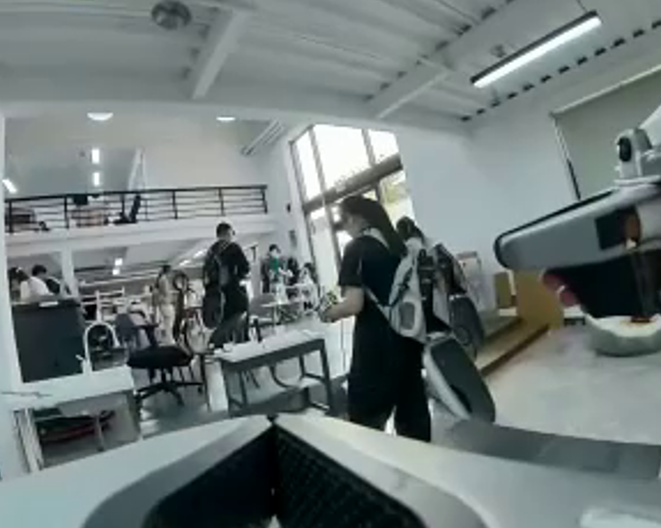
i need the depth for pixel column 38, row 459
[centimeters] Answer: 154.7
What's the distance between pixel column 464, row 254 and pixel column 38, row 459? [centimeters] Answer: 509.2
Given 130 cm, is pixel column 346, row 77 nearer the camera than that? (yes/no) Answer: no
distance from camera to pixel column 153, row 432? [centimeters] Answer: 215.1
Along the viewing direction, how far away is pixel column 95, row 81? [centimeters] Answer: 192.2
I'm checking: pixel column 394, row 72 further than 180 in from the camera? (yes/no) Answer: no
